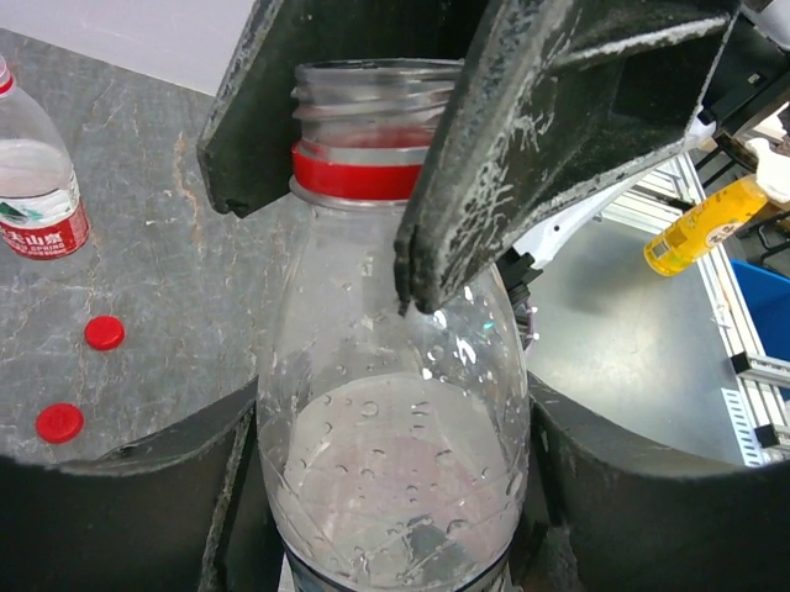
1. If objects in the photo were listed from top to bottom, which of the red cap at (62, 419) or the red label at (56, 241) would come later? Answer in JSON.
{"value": "the red cap"}
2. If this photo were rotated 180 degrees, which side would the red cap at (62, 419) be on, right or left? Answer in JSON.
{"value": "right"}
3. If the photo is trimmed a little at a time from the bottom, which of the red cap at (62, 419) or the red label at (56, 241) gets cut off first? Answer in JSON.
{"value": "the red cap"}
